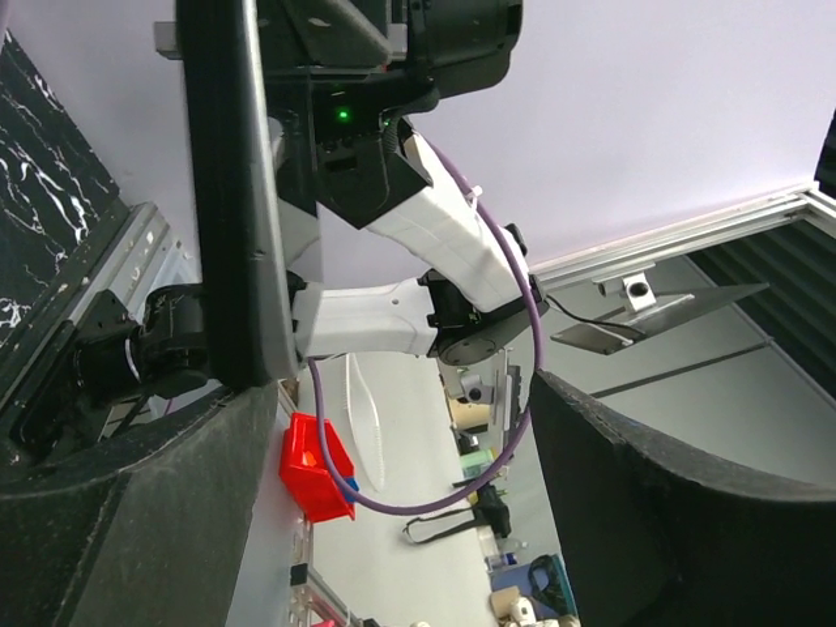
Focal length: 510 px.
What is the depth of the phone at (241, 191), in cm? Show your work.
True span ≈ 1.5 cm
Opposite edges: (195, 197), (274, 188)
Span in the image = sqrt((274 - 195)^2 + (197 - 188)^2) = 80 px
Depth = focal length * true span / span in the image = 510 * 1.5 / 80 = 9.6 cm
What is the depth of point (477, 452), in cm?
264.5
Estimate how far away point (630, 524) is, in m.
0.085
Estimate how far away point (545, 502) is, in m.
2.502
